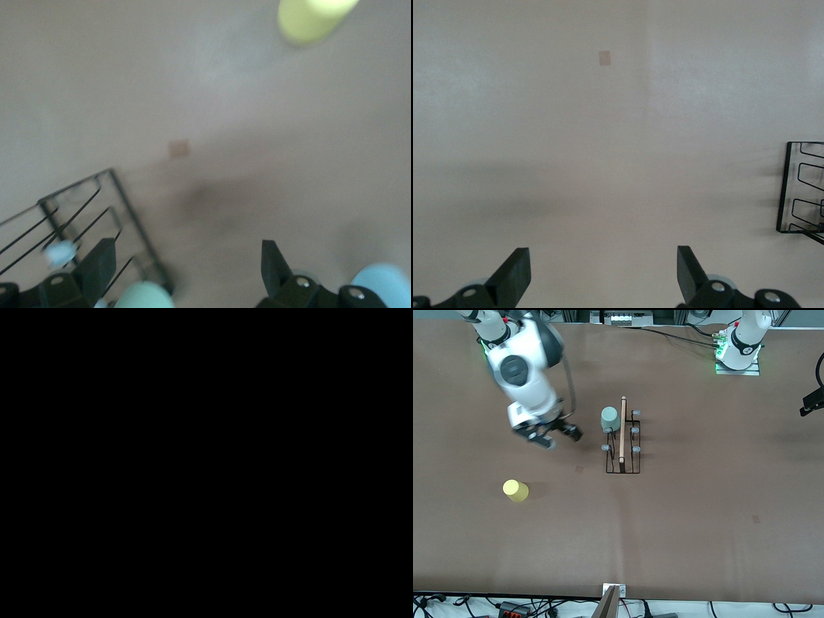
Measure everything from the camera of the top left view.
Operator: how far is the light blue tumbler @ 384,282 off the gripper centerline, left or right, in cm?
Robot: right by 25.8
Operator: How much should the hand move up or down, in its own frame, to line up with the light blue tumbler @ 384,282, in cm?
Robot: down by 13.6
